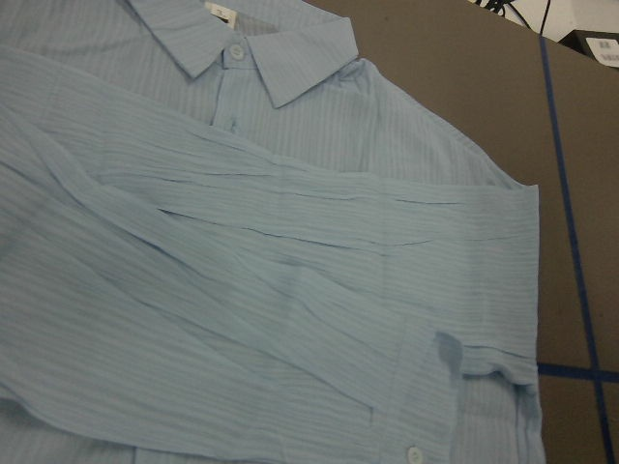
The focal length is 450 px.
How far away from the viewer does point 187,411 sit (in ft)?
0.863

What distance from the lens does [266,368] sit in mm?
285

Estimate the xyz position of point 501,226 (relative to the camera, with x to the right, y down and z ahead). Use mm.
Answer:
(167, -7, 393)

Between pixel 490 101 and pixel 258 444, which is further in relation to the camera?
pixel 490 101

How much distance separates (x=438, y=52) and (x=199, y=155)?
0.867ft

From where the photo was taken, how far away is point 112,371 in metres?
0.254

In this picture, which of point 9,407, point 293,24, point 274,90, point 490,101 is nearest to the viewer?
point 9,407

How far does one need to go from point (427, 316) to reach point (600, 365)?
0.172m

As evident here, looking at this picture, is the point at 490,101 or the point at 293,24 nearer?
the point at 293,24

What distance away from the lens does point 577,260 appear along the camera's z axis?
1.347 ft

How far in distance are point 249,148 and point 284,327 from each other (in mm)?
133

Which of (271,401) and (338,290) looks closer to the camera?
(271,401)

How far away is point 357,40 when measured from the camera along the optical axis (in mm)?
403

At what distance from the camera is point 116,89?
0.312 m

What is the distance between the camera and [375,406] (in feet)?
0.987

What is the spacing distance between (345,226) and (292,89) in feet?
0.396

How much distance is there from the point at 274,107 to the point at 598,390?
1.156 feet

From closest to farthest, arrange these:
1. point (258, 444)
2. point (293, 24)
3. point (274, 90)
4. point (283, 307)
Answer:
1. point (258, 444)
2. point (283, 307)
3. point (274, 90)
4. point (293, 24)

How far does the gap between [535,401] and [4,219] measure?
38.8cm

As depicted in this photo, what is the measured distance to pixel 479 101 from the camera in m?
0.434

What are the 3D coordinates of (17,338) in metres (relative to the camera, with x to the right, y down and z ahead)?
(-0.159, 0.057, 0.245)

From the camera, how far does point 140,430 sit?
0.253m

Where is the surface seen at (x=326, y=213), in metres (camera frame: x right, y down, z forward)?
(0.012, -0.016, 0.337)
